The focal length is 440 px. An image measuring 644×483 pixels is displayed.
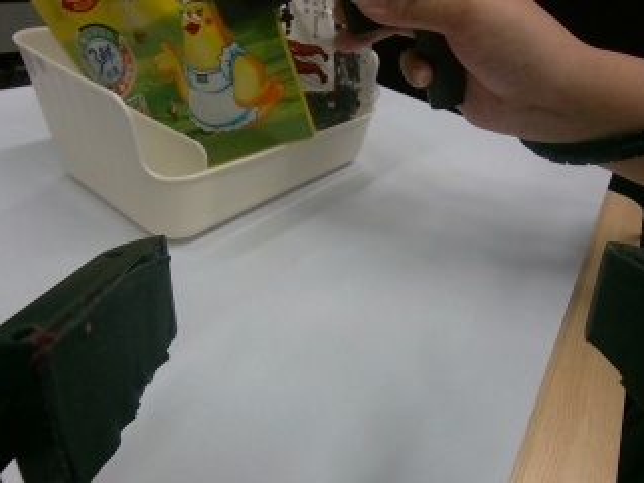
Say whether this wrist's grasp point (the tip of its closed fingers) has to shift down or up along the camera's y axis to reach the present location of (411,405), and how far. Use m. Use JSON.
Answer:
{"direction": "down", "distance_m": 0.071}

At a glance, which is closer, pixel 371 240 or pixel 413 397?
pixel 413 397

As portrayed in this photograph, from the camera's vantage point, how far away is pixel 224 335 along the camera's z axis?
0.736ft

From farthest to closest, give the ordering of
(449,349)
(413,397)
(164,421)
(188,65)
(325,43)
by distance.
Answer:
(325,43)
(188,65)
(449,349)
(413,397)
(164,421)

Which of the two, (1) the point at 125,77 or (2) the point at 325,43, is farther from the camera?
(2) the point at 325,43

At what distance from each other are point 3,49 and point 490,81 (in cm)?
181.6

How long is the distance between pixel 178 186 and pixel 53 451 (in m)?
0.197

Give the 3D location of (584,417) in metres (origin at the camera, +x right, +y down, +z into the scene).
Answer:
(0.143, 0.096, 0.230)

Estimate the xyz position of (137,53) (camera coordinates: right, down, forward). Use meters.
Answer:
(-0.112, -0.114, 0.269)

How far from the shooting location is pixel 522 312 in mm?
271

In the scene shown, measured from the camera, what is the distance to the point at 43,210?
0.282 metres

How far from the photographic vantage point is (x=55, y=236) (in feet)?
0.867

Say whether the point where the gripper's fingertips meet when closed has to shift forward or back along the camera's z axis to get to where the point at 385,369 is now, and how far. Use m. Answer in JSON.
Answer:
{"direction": "forward", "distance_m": 0.108}

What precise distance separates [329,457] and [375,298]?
103 millimetres

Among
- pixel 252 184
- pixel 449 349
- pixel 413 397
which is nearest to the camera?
pixel 413 397

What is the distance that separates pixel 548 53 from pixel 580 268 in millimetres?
185

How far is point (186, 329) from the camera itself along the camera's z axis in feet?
0.735

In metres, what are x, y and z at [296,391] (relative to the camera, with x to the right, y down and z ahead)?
(-0.011, 0.070, 0.204)

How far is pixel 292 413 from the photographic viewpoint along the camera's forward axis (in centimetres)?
19.4

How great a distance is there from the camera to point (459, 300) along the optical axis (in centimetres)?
27.1

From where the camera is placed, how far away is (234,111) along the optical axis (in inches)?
10.81

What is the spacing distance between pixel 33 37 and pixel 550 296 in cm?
36.6

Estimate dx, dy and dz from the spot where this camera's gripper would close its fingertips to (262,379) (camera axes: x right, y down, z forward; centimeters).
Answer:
(-4.2, 5.7, 9.4)

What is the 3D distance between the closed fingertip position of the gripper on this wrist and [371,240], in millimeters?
198

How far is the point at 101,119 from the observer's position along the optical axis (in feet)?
0.769

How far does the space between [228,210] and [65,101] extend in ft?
0.358
